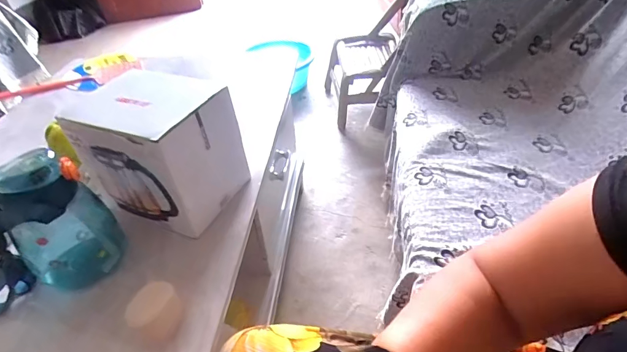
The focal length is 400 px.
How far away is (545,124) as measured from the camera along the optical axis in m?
0.940

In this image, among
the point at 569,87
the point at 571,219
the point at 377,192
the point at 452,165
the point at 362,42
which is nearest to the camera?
the point at 571,219

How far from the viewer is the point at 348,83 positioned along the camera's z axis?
1.565m

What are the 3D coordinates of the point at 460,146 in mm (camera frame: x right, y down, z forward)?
(338, -68, 899)

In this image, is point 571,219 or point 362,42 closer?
point 571,219

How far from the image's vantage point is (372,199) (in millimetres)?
1338

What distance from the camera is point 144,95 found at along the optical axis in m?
0.608

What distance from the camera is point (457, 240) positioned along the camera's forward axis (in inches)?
27.34

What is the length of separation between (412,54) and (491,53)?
0.220 metres

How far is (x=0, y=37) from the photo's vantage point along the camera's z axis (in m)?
1.708

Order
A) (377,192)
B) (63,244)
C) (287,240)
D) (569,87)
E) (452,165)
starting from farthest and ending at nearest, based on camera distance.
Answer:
1. (377,192)
2. (287,240)
3. (569,87)
4. (452,165)
5. (63,244)

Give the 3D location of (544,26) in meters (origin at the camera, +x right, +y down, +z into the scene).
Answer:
(0.602, -0.391, 1.013)

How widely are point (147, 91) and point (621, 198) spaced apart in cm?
59.6

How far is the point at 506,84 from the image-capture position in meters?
1.177

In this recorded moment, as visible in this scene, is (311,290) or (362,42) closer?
(311,290)

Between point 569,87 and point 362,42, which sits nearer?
point 569,87

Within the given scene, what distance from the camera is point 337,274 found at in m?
1.134

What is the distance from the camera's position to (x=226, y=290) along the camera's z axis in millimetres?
571

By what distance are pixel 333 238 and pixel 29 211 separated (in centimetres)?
86.7

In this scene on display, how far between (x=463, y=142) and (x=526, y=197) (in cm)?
19.9

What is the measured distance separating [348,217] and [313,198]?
16.7 centimetres

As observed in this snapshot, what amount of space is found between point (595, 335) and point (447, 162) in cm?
64.5

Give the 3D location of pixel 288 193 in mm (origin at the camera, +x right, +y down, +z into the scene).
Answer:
(-84, 60, 1365)
